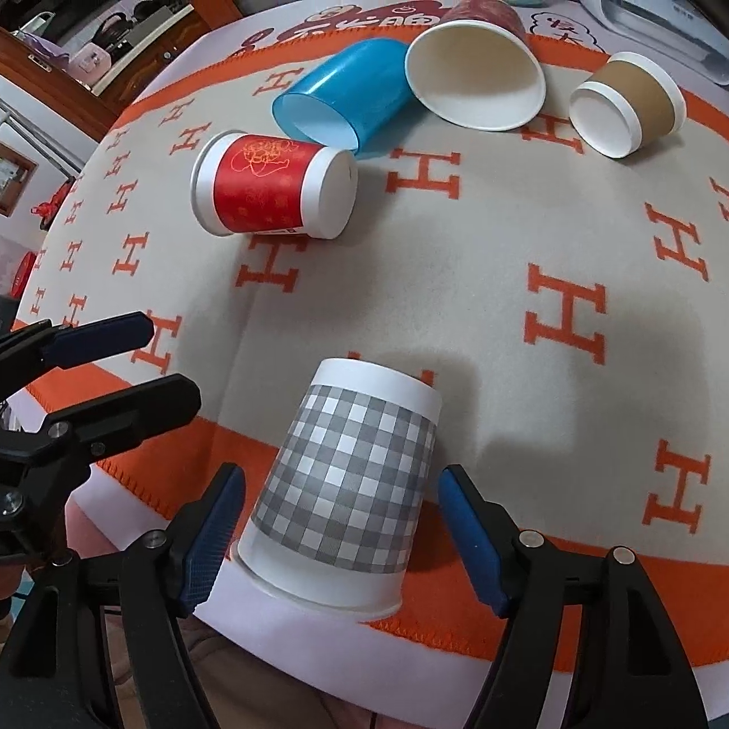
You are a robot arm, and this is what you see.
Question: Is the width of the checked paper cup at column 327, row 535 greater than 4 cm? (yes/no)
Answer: yes

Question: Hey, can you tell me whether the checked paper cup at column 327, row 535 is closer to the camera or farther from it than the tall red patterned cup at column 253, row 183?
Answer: closer

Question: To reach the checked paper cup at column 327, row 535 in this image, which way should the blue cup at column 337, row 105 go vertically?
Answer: down

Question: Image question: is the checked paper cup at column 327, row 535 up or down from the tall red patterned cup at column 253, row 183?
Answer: down

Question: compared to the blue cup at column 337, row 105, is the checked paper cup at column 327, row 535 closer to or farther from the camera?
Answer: closer

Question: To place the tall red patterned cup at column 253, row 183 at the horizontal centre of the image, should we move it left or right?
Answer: right

